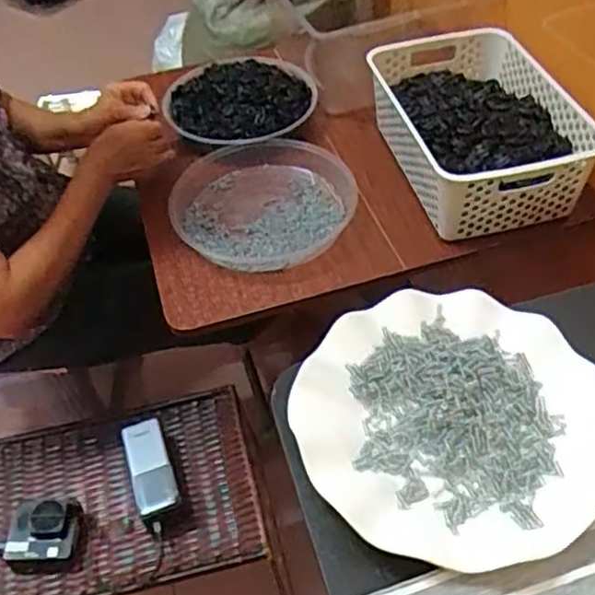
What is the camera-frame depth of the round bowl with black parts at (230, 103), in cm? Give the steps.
Edges: (166, 119), (316, 87)
Real size across the line of sight ≈ 23.0 cm
Apparent size = sqrt((316 - 166)^2 + (119 - 87)^2) = 153 px
Focal length ≈ 670 px
Depth = focal length * real size / apparent size = 670 * 23.0 / 153 = 100.7 cm
